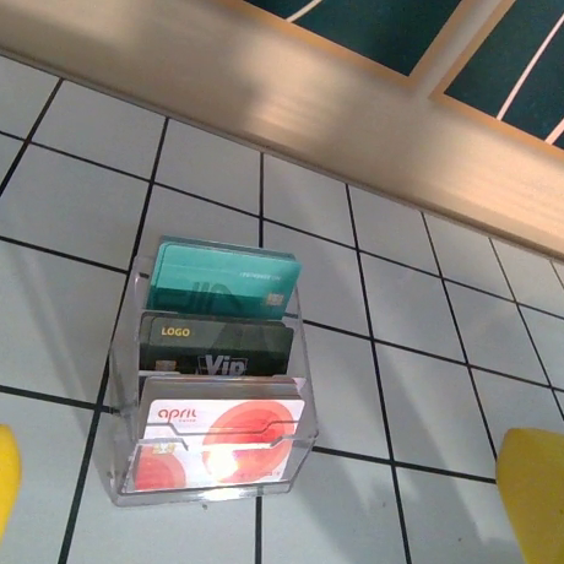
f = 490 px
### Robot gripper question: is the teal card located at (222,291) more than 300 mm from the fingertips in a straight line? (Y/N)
N

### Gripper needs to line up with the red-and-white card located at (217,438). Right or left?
left

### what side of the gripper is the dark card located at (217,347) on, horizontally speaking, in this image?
left

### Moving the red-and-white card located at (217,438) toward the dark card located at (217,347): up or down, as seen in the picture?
up

